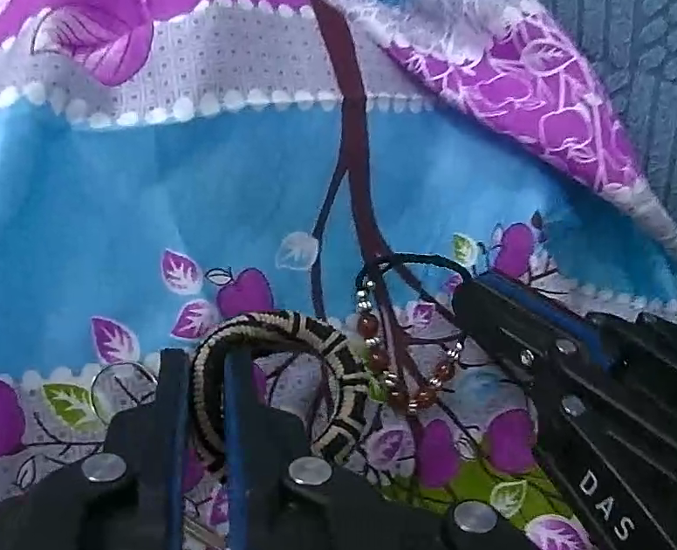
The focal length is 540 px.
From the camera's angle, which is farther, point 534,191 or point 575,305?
point 575,305

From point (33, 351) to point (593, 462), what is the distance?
0.470 feet

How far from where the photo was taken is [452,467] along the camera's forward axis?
7.35 inches

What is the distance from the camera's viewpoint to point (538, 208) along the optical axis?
19.9 cm

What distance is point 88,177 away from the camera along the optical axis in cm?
13.7

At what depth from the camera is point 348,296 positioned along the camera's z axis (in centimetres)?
18.5

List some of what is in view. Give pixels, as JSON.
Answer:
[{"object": "woven bangle", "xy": [303, 340]}]

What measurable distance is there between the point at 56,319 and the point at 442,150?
155 millimetres

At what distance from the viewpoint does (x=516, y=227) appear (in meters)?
0.20

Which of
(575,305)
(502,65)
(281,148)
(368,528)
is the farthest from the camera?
(575,305)

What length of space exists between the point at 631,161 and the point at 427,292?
97 millimetres

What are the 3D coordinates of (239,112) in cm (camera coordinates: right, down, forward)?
(-3.0, -5.2, 16.2)

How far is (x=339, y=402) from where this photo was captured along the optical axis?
0.13 meters

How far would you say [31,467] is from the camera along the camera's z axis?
114 millimetres

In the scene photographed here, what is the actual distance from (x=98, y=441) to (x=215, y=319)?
49 millimetres

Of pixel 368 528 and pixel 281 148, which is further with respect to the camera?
pixel 281 148

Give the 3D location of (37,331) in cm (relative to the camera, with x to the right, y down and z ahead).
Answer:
(-7.6, 1.6, 12.2)

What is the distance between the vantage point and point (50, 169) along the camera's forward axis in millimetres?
127
